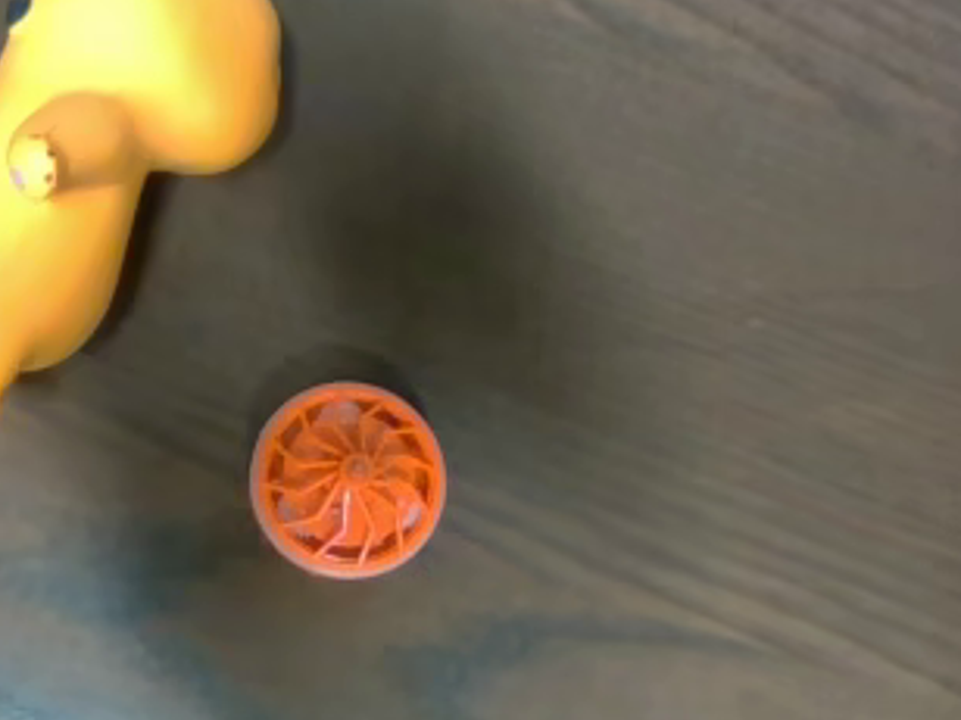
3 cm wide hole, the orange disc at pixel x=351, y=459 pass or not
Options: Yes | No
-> No
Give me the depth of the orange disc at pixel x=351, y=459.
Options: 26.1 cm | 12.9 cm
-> 26.1 cm
